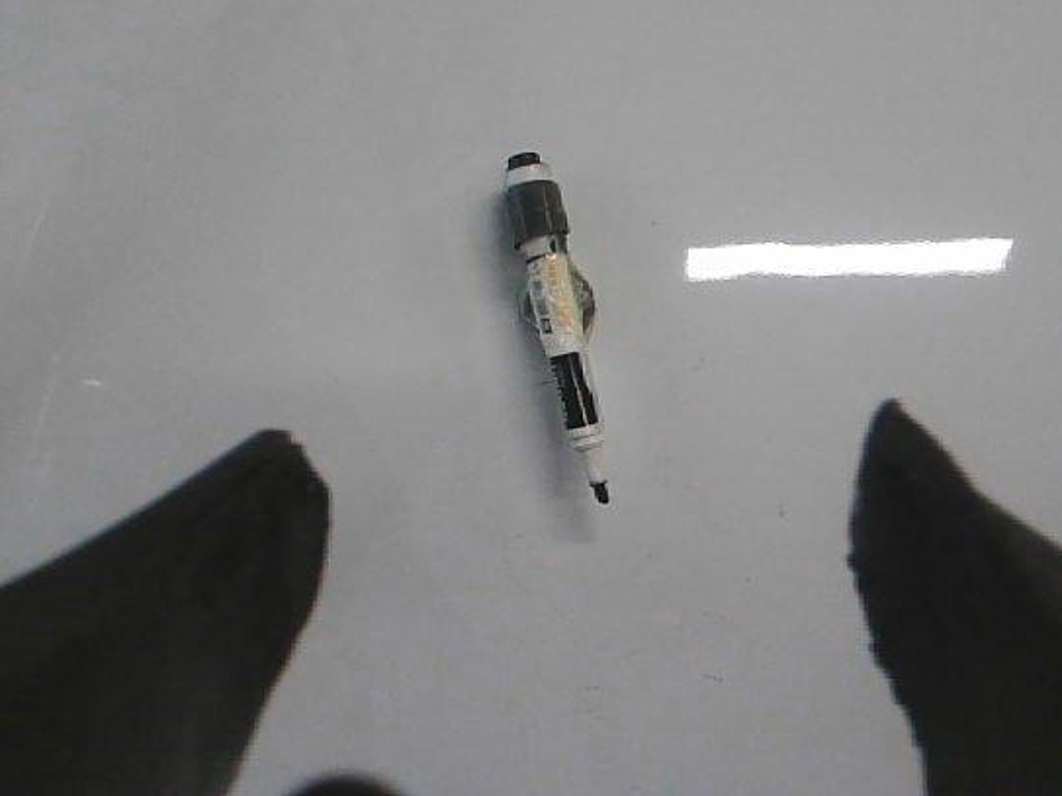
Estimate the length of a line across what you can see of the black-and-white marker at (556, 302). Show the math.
Physical span ≈ 11.8 cm
Edge pixels: (512, 157), (601, 447)
Apparent span = √((601 - 512)² + (447 - 157)²) = 303 px
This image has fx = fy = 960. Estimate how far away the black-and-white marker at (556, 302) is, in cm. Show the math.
Distance from the camera = focal length × physical span / apparent span = 960 × 11.8 / 303 = 37.4 cm
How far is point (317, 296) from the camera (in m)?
0.40
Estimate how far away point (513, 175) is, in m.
0.38
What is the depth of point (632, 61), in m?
0.40
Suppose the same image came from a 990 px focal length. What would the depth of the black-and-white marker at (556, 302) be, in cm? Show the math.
Distance from the camera = focal length × physical span / apparent span = 990 × 11.8 / 303 = 38.6 cm
